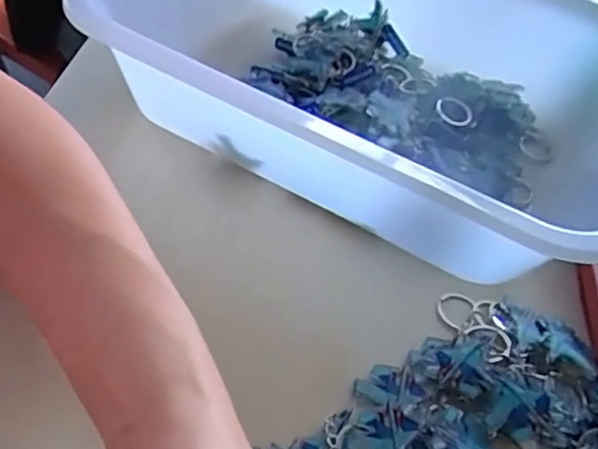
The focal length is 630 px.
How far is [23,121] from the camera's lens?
27.6 centimetres

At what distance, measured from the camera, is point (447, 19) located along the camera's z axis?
50.5cm

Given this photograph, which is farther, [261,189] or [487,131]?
[487,131]

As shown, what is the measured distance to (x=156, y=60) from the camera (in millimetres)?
327

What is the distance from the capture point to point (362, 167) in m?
0.299

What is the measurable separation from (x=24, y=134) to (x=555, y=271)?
0.273 m

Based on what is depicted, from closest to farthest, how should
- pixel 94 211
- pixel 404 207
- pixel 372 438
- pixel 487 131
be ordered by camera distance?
pixel 94 211, pixel 372 438, pixel 404 207, pixel 487 131

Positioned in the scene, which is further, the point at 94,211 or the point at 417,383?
the point at 417,383

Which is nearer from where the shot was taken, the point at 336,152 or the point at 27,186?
the point at 27,186

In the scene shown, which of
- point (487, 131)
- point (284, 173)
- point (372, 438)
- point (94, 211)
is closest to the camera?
point (94, 211)

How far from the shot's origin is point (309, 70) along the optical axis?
440 millimetres

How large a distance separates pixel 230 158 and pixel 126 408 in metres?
0.215

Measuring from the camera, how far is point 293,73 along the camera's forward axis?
1.461ft

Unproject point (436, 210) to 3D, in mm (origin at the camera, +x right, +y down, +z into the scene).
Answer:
(65, -6, 305)

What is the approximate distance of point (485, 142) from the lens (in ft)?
1.426

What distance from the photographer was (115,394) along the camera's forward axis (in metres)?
0.196

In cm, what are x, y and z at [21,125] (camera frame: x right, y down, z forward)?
(-12.3, -4.4, 27.5)

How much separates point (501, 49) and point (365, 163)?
26.9 centimetres

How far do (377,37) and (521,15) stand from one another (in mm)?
102

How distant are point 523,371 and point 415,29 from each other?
12.52 inches

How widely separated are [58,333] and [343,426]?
13.6cm

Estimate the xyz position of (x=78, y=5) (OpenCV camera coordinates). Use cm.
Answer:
(-12.0, -11.9, 33.9)

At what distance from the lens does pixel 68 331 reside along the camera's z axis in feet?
0.742
